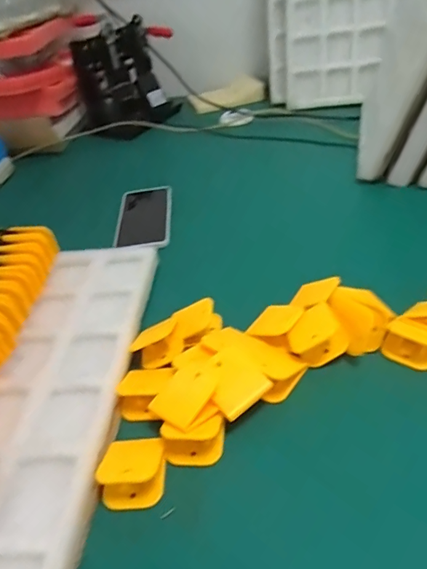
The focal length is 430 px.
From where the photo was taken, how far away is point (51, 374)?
41.5 cm

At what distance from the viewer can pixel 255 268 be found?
0.772m

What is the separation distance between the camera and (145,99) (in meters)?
1.010

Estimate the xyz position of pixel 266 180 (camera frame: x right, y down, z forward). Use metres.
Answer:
(0.094, -0.185, 0.774)

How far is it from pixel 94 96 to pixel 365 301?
0.824 meters

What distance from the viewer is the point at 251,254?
0.766m

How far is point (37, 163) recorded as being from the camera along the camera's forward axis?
905mm

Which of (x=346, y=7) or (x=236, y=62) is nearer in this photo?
(x=346, y=7)

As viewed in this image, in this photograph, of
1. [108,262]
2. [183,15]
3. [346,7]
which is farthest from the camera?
[183,15]

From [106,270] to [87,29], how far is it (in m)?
0.669

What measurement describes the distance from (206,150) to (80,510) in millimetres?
702

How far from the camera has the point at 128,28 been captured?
37.81 inches

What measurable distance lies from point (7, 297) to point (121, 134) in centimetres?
64.0

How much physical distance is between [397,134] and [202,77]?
2.008 feet

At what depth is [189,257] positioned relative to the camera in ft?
2.340

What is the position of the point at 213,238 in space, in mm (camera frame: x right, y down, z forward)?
(-1, -77, 731)

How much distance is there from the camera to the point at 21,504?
1.055ft

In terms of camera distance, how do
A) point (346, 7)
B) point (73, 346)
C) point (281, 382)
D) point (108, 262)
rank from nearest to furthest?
point (281, 382) < point (73, 346) < point (108, 262) < point (346, 7)

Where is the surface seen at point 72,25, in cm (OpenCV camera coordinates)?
(-30.9, -56.8, 95.0)

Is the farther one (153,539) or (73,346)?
(73,346)

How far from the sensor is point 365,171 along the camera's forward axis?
26.31 inches

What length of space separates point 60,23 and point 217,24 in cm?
35.2

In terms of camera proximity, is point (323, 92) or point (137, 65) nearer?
point (323, 92)
